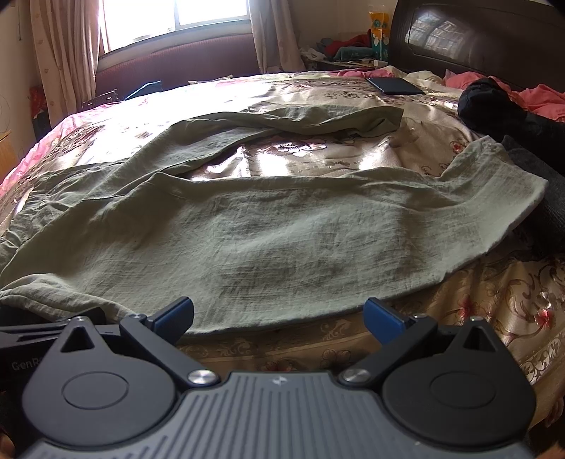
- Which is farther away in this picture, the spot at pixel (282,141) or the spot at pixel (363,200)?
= spot at pixel (282,141)
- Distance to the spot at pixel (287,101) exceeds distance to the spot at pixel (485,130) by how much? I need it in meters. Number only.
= 0.208
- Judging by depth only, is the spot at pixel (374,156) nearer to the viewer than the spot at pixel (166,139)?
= Yes.
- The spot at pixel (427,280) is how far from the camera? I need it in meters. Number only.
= 0.185
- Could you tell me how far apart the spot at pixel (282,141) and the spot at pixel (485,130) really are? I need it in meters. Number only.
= 0.448
